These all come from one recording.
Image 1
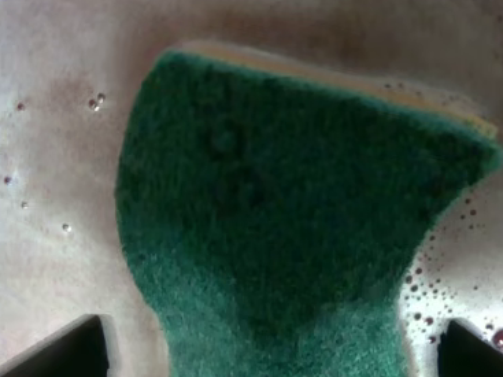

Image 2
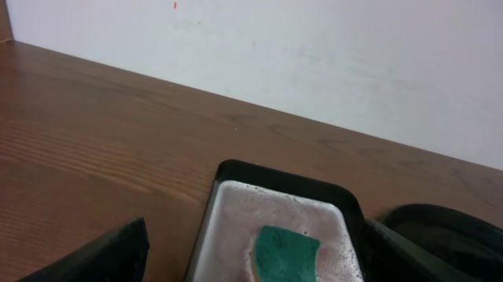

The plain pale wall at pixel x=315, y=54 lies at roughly 0.533 metres from the camera.
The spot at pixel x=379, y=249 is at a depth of 0.081 metres.
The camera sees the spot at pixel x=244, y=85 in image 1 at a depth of 0.079 metres.
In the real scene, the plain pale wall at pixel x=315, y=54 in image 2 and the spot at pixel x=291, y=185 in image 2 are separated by 0.319 metres, point to point.
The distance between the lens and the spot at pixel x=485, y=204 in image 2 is 0.494 metres.
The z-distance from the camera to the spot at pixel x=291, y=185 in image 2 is 0.342 metres.
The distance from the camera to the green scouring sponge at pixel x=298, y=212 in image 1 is 0.083 metres.
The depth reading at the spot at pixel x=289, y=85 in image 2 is 0.570 metres.
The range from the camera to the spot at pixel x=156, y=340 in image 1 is 0.120 metres.
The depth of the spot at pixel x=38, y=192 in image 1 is 0.112 metres.
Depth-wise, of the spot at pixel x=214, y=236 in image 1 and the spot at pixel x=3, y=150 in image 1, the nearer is the spot at pixel x=214, y=236 in image 1.
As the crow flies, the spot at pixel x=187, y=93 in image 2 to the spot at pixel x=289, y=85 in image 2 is 0.225 metres.
